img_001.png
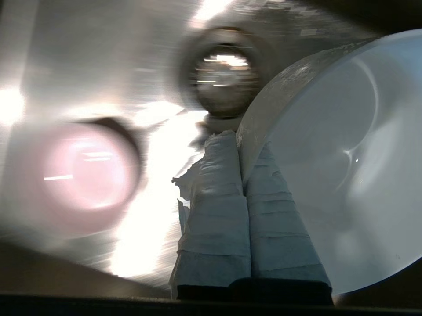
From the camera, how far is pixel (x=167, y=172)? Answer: 352 millimetres
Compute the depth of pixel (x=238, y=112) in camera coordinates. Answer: 340 millimetres
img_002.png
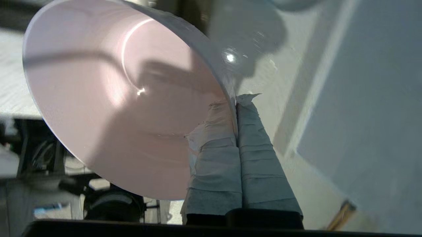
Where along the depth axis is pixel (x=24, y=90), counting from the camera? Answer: 251 millimetres
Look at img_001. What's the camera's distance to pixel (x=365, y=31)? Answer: 335 millimetres
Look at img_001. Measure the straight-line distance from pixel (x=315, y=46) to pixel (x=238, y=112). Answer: 121 millimetres
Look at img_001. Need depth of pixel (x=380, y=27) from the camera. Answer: 332 millimetres
